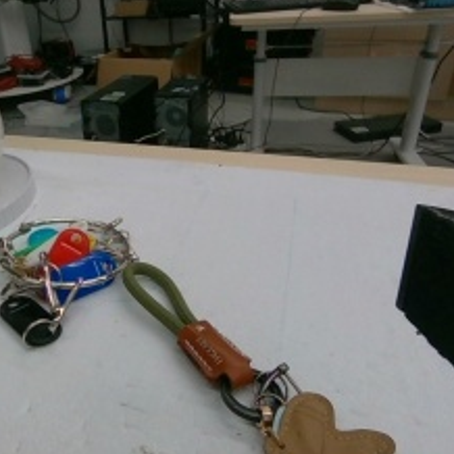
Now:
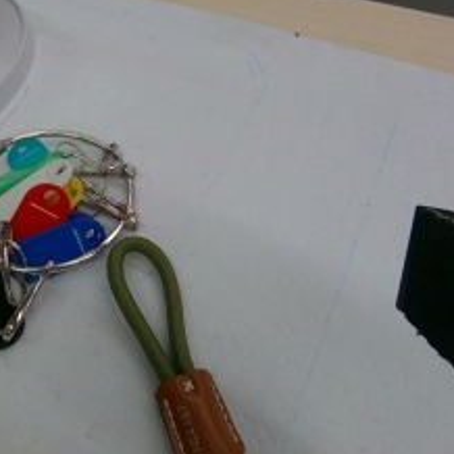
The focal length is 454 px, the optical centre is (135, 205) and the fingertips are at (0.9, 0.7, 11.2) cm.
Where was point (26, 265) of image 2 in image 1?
[62, 281]
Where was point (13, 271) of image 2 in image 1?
[53, 287]
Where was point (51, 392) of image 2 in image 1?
[93, 364]
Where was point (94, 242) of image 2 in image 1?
[109, 270]
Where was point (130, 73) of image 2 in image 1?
[111, 190]
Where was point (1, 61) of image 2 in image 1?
[15, 189]
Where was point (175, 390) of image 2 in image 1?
[191, 332]
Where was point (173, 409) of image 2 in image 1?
[193, 343]
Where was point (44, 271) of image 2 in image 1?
[76, 285]
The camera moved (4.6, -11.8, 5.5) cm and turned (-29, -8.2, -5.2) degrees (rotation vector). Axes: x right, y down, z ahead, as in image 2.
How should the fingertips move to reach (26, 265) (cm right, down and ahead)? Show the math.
In image 1: (62, 281)
Lens distortion: small
Corrected for the turn = (62, 281) rotated by (29, 8.2, 5.2) degrees = (131, 40)
Disparity in y = 40 - 265 = -225 px
Pixels from centre = 40 - 205 = -165 px
Depth = (focal length * move down - pixels from centre * move ahead) / disparity = (454 * (-11.8) - (-165) * 5.5) / (-225) = (-5357.2 - (-907.5)) / (-225) = -4449.7 / (-225) = 19.8 cm
Right of the camera = (x - centre x) * depth / focal length = (26 - 135) * 19.8 / 454 = -4.8 cm
Down from the camera = (y - centre y) * depth / focal length = (265 - 205) * 19.8 / 454 = 2.6 cm
Offset = (right, down, depth) - fingertips = (-4.8, 2.6, 19.8) - (0.9, 0.7, 11.2) = (-5.7, 1.9, 8.6) cm
Between the fingers? no
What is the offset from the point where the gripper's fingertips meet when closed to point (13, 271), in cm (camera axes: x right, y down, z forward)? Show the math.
In image 1: (53, 287)
Lens distortion: small
Corrected for the turn = (53, 287) rotated by (29, 8.2, 5.2) degrees = (122, 46)
Disparity in y = 46 - 271 = -225 px
Pixels from centre = 46 - 205 = -159 px
Depth = (focal length * move down - pixels from centre * move ahead) / disparity = (454 * (-11.8) - (-159) * 5.5) / (-225) = (-5357.2 - (-874.5)) / (-225) = -4482.7 / (-225) = 19.9 cm
Right of the camera = (x - centre x) * depth / focal length = (13 - 135) * 19.9 / 454 = -5.3 cm
Down from the camera = (y - centre y) * depth / focal length = (271 - 205) * 19.9 / 454 = 2.9 cm
Offset = (right, down, depth) - fingertips = (-5.3, 2.9, 19.9) - (0.9, 0.7, 11.2) = (-6.2, 2.2, 8.7) cm
Between the fingers? no
